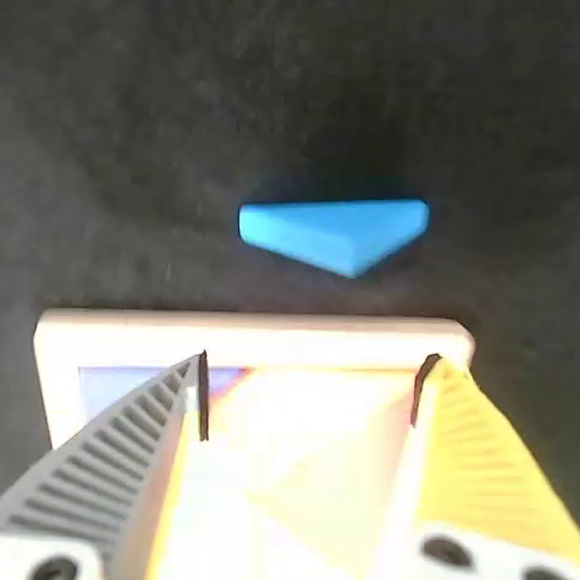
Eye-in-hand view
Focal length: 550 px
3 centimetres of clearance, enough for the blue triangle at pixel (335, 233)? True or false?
True
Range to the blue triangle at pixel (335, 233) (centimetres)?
The estimated depth of the blue triangle at pixel (335, 233) from the camera is 13.0 centimetres.
